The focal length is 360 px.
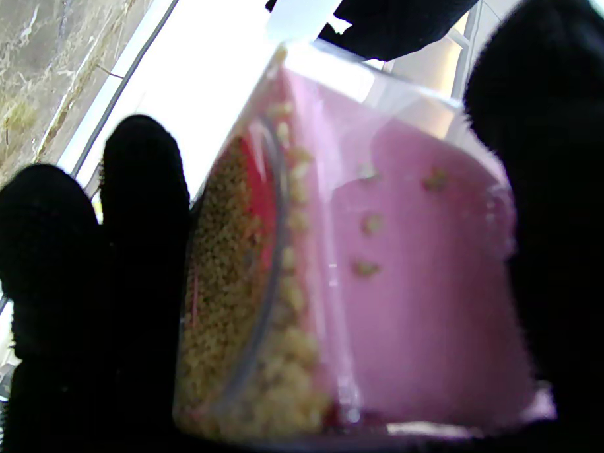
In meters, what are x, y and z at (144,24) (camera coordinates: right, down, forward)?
(-0.235, -0.304, 0.517)

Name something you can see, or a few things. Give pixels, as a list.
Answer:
- container (379, 269)

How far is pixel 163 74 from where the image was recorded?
49.8 cm

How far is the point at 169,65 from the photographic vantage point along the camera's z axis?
504 millimetres

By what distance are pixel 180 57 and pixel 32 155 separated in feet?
0.846

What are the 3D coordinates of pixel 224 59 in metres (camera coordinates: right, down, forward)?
(-0.114, -0.245, 0.519)

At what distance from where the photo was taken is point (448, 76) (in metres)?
0.650

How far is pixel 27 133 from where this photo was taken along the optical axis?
0.325m

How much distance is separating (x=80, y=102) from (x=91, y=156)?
0.219 feet

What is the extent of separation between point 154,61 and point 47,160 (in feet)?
0.696

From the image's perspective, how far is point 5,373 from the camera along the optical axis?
0.366m

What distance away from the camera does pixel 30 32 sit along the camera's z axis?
262 millimetres

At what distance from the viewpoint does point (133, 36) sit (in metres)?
0.507

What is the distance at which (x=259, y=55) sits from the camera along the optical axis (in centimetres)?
53.1
